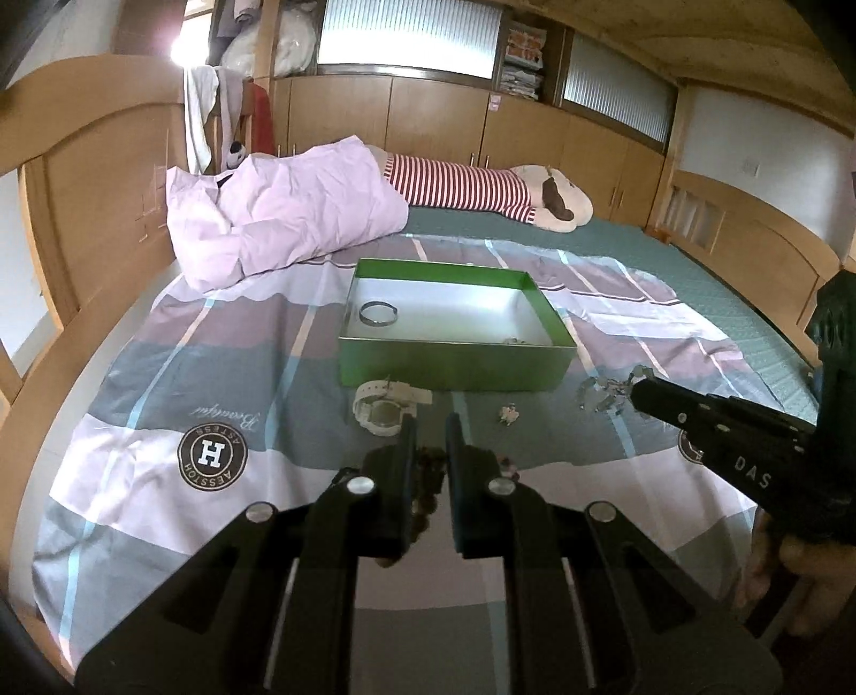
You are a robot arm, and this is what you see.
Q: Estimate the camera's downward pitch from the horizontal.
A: 39°
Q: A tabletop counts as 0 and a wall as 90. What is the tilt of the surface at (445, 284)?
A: 82°
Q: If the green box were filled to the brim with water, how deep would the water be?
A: 6.9cm
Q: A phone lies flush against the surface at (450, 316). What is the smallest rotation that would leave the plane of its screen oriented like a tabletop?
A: 3°
